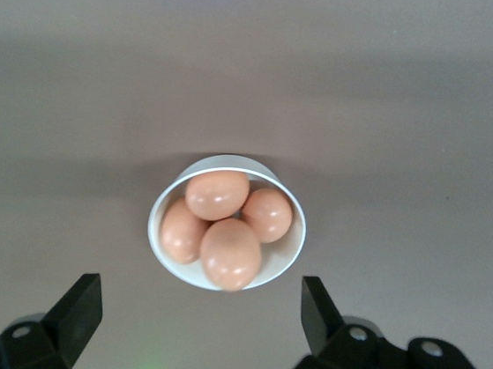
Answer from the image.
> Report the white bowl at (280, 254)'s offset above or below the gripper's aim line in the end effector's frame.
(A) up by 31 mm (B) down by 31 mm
(B) down by 31 mm
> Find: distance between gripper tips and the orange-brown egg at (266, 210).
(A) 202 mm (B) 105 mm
(B) 105 mm
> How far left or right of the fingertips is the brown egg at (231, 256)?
right by 15 mm
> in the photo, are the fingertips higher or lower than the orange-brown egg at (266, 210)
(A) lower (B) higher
(A) lower
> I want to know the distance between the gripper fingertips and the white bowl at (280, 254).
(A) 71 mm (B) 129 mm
(B) 129 mm
